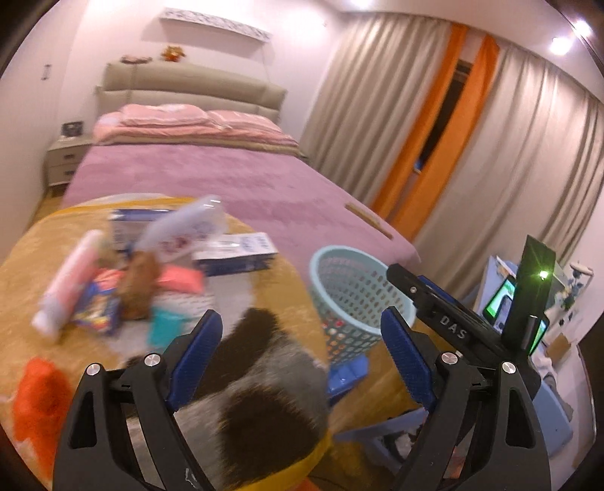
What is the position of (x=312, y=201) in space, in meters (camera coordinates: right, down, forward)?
(0.054, -0.265, 1.226)

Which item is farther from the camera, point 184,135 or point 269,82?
point 269,82

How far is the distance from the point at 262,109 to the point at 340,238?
1858 millimetres

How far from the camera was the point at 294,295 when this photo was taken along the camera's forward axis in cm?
36.1

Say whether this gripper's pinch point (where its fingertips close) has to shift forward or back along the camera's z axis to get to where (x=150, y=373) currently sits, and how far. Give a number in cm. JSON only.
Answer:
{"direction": "back", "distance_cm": 7.1}

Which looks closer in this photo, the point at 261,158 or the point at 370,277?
the point at 370,277

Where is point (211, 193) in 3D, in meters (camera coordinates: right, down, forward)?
(-0.382, -0.243, 0.919)

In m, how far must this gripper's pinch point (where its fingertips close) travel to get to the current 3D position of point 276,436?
0.175

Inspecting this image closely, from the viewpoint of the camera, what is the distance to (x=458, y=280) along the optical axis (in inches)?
61.14

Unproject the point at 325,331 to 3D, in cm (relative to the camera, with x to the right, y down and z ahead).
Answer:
(4.7, 15.7, 43.6)

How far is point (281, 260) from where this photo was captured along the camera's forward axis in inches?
16.33

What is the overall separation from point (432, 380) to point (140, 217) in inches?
14.53

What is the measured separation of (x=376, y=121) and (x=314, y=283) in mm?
2020

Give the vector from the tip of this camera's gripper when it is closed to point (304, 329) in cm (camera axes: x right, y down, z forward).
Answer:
(0.3, 7.6, 18.7)

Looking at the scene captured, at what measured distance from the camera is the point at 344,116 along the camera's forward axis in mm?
2145

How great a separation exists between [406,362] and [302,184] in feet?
4.633

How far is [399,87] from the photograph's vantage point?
162.4 centimetres

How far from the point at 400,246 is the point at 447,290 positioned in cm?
82.2

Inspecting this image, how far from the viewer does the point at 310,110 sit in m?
2.558

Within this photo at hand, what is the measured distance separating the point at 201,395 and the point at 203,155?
1395mm

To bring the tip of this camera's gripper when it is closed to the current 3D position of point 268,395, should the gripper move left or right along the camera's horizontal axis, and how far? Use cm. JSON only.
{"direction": "left", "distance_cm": 3.7}

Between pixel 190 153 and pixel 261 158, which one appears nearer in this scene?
pixel 190 153

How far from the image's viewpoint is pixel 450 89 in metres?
1.321

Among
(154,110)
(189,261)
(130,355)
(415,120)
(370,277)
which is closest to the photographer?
(130,355)

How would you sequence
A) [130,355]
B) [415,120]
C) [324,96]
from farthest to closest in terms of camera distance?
1. [324,96]
2. [415,120]
3. [130,355]

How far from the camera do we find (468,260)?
4.770 ft

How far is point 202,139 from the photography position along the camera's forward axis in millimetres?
1384
